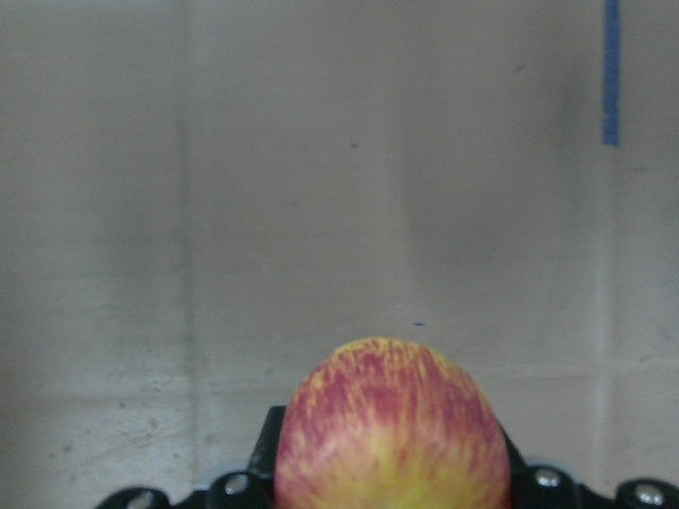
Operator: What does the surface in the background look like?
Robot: Plain greyish-beige, with faint creases and marks
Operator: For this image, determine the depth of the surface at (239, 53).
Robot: It's 0.276 m away.
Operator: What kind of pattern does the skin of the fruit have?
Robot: Red streaks over yellow
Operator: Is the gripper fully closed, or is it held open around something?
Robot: Held open around an apple
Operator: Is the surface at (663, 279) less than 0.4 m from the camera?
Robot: yes
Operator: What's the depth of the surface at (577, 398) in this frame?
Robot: Somewhere near 0.298 m.
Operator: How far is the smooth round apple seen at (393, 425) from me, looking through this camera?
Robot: Around 0.114 m.
